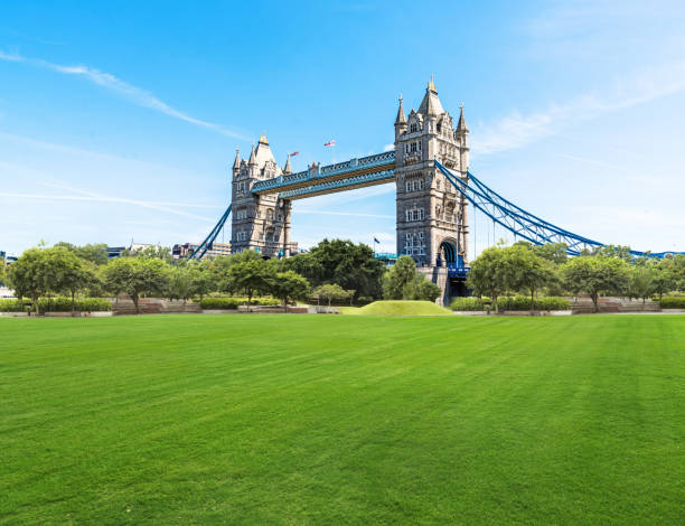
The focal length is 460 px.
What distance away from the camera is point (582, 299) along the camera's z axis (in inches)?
2357

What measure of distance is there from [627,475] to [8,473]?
6.56 m

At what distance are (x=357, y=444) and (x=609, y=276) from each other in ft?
165

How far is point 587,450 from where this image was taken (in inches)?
219

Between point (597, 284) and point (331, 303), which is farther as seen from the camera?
point (331, 303)

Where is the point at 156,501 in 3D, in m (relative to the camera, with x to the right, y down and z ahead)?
(-1.76, 2.26, 4.34)

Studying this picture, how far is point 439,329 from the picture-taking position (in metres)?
22.8

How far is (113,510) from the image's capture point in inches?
165

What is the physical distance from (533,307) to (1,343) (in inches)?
1693

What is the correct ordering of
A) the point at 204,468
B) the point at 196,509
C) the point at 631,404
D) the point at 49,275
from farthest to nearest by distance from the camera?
the point at 49,275, the point at 631,404, the point at 204,468, the point at 196,509

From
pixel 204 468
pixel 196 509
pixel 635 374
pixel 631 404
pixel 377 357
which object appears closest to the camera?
pixel 196 509

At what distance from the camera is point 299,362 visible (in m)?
11.9

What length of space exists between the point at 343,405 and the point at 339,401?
0.29 metres

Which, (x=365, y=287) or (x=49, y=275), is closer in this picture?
(x=49, y=275)

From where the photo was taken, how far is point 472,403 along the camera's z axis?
773 cm

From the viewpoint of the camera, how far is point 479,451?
5.55 meters

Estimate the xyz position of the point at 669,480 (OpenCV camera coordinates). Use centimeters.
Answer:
(337, 224, 473)

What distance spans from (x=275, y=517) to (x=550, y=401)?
18.4ft

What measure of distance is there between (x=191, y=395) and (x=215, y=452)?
295 centimetres

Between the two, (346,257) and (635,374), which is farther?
(346,257)

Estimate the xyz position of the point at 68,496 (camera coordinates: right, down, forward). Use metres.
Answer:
(-2.62, 2.24, 4.40)

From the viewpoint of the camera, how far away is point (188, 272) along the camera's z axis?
216 feet

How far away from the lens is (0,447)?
18.6ft
